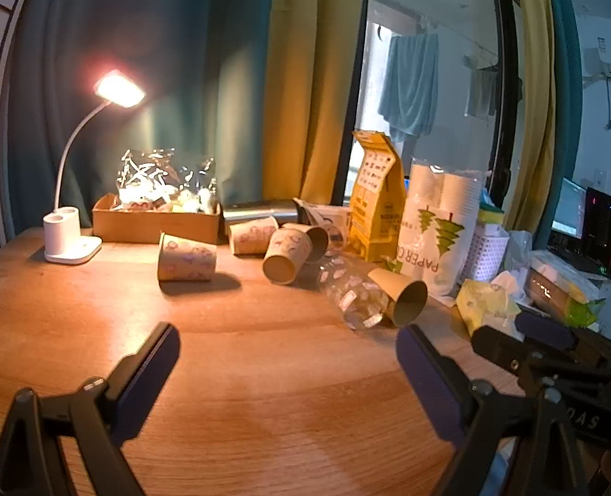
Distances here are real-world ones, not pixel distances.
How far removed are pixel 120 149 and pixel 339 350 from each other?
0.56 m

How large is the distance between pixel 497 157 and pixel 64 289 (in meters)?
1.48

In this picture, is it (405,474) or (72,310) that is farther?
(72,310)

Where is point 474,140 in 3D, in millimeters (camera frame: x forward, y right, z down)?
(1778, 1305, -823)

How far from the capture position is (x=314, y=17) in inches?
17.01

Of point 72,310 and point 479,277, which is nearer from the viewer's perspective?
point 72,310

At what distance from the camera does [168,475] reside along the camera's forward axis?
0.434 ft

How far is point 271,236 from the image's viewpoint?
504 mm

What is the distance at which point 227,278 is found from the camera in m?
0.43

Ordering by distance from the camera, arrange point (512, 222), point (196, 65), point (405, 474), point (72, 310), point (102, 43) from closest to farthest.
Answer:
point (405, 474) → point (72, 310) → point (102, 43) → point (196, 65) → point (512, 222)

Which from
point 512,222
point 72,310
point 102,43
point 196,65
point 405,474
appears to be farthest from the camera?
point 512,222

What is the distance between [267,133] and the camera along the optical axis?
539 millimetres

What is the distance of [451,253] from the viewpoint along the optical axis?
429mm

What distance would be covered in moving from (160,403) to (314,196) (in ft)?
1.77

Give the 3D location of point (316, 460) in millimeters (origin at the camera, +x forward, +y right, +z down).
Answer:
(173, 12, 163)

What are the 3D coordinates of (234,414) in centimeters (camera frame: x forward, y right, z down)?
(20.3, -5.8, 14.0)

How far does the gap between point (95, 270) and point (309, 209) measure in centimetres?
43.6

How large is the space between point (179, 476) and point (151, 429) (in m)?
0.05

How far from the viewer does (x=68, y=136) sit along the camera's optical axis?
0.39 meters

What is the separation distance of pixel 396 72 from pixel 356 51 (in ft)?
4.28

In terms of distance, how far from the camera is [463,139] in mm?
1850

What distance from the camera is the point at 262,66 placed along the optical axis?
0.45 meters

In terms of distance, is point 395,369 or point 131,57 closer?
point 395,369
